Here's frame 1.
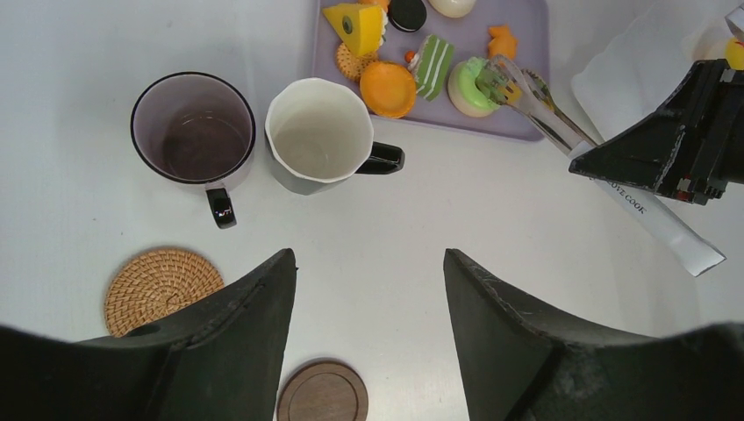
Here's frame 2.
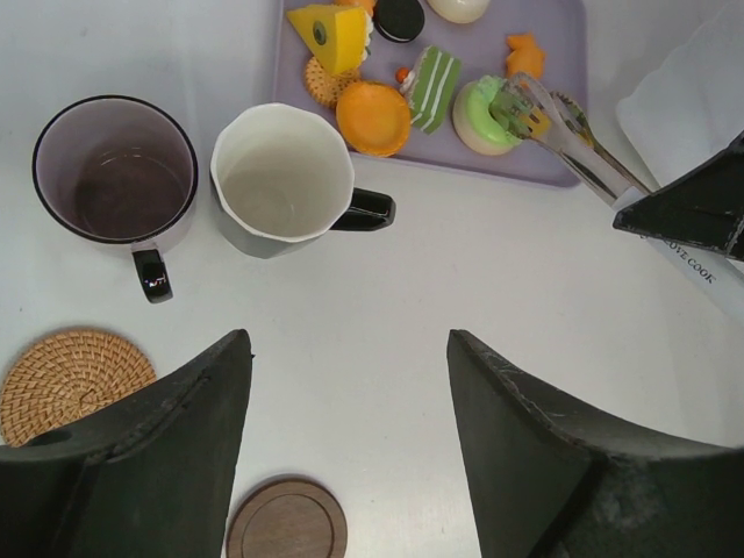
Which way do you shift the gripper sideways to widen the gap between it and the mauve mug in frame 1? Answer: right
